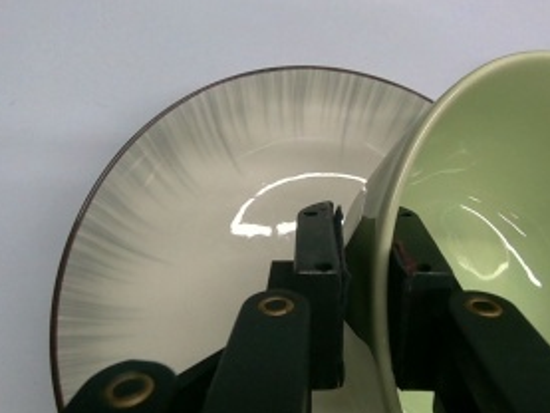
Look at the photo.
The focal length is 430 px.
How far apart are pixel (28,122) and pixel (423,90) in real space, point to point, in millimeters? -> about 177 mm
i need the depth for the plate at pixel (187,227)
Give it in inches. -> about 6.3 in
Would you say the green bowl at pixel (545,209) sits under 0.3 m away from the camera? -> yes
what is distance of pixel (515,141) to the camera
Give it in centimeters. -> about 13.0 cm
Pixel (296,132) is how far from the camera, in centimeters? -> about 17.9 cm
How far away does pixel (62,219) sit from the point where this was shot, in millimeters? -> about 161 mm
